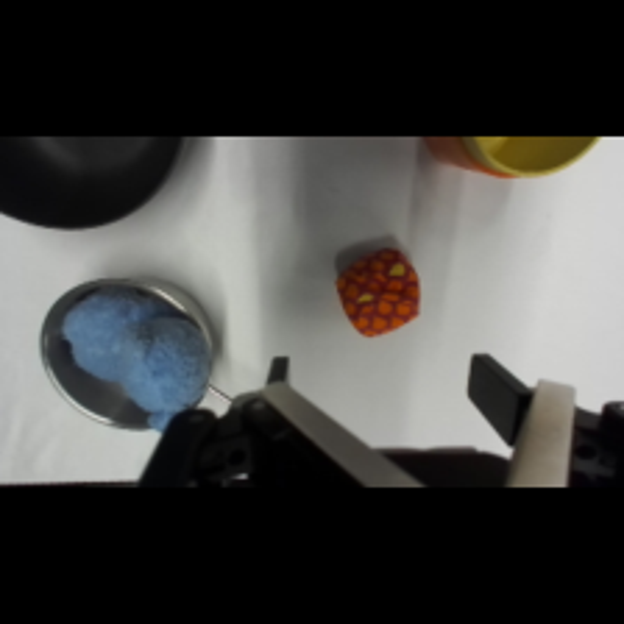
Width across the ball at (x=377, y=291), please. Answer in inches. Probably around 2.4 inches.
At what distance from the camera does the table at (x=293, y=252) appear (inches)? Approximately 11.4 inches.
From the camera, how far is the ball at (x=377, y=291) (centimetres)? 24.6 centimetres or so.
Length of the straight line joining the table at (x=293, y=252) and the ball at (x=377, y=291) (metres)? About 0.085 metres, straight-line.
